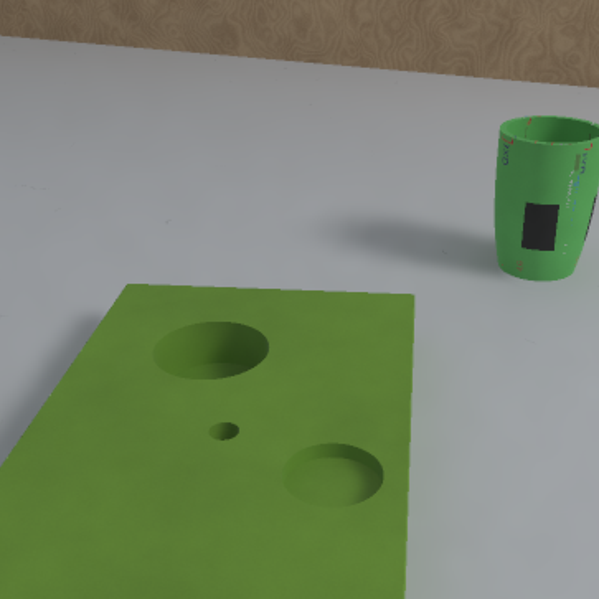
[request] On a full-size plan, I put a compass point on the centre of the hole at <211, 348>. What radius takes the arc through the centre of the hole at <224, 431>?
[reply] around 5.6 cm
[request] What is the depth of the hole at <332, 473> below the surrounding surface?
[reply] around 0.6 cm
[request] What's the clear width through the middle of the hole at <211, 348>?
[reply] around 4.6 cm
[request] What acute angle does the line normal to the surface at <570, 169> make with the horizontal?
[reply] around 1 deg
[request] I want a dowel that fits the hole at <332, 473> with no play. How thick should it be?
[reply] around 3.2 cm
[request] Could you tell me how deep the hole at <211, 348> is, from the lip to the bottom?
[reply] around 2.0 cm
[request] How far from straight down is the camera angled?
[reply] around 63 deg
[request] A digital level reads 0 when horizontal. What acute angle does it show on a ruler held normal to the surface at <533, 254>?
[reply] around 9 deg
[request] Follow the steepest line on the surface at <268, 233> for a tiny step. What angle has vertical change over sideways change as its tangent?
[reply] around 0 deg
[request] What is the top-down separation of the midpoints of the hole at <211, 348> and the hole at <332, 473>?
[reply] around 9.1 cm
